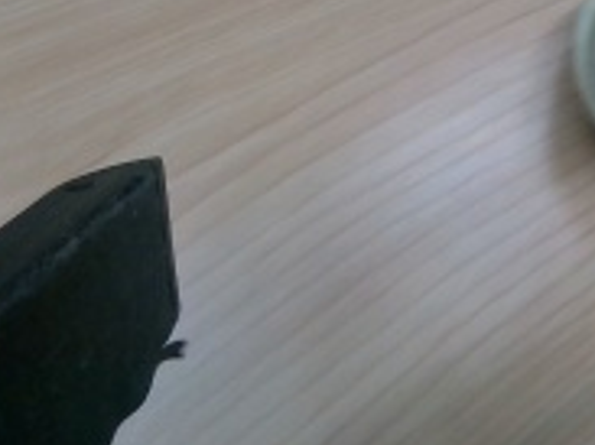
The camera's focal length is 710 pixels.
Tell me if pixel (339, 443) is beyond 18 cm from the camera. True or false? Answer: False
